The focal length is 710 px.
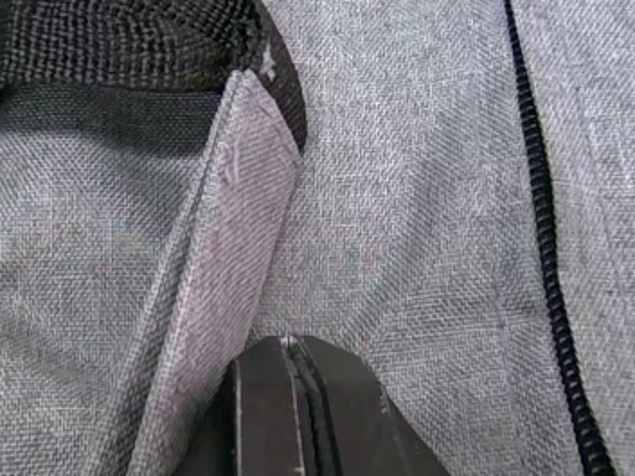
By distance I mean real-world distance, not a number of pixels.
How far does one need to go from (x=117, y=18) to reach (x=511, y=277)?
0.069 meters

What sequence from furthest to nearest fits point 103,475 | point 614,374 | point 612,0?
point 612,0
point 614,374
point 103,475

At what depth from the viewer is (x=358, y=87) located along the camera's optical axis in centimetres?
11.5

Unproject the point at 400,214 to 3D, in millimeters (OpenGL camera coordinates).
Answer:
(12, 3, -106)

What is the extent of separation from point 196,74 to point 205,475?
0.198ft

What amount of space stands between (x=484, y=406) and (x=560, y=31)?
0.060 m

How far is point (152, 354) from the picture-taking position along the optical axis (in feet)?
0.250

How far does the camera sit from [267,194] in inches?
3.90

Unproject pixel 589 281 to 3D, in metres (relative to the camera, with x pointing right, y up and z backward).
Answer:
(0.035, -0.006, -0.097)

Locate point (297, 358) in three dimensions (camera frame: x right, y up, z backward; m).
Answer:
(-0.003, -0.014, -0.083)

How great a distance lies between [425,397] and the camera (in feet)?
0.314

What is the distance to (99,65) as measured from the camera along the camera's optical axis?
105mm

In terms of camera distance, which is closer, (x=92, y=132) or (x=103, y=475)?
(x=103, y=475)

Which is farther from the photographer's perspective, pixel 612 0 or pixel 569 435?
pixel 612 0

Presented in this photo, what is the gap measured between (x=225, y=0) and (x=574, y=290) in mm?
65

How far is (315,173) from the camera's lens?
10.9 cm

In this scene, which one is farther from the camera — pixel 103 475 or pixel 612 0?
pixel 612 0

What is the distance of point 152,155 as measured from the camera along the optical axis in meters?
0.107

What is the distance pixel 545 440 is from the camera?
0.294 feet

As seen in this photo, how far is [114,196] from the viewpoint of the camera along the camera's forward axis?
0.104m

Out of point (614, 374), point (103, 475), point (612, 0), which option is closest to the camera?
point (103, 475)

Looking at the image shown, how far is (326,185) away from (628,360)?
0.154ft

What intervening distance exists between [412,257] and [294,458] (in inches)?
1.76
